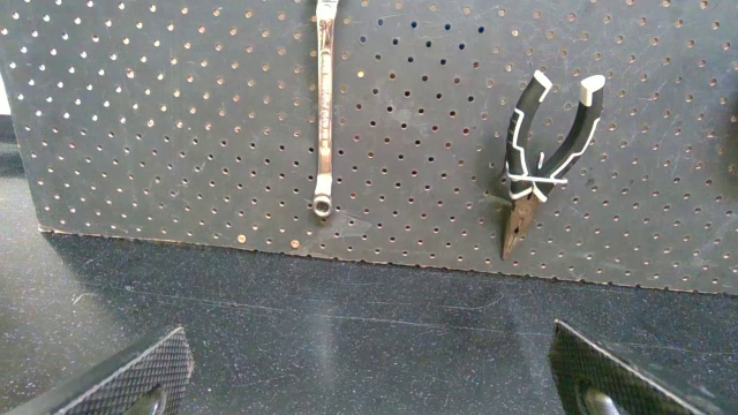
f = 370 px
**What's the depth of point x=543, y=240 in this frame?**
About 34.0 centimetres

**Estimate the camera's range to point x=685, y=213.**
About 32.1 centimetres

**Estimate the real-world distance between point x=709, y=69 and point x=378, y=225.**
About 28.4 centimetres

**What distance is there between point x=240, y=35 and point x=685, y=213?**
About 40.5 centimetres

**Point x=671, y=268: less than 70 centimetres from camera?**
Yes

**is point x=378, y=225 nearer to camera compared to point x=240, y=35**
No

